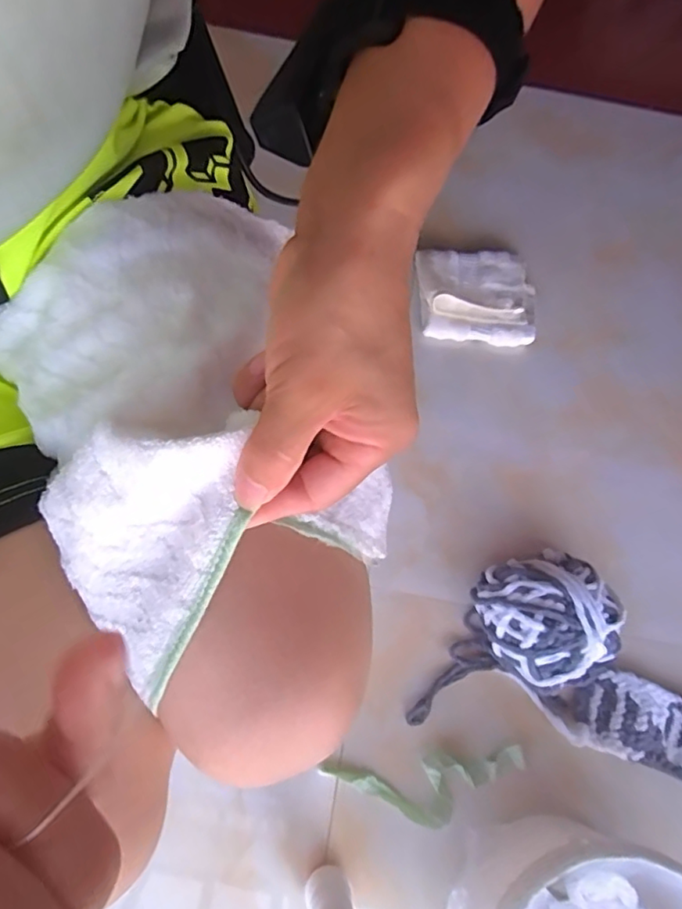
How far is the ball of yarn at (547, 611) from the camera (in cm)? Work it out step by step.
Edge pixels: (491, 653), (617, 599)
Real size ≈ 15.0 cm
Size in pixels = √((617 - 491)² + (653 - 599)²) = 137 px
Focal length ≈ 550 px
Distance = focal length × real size / size in pixels = 550 × 15.0 / 137 = 60.2 cm
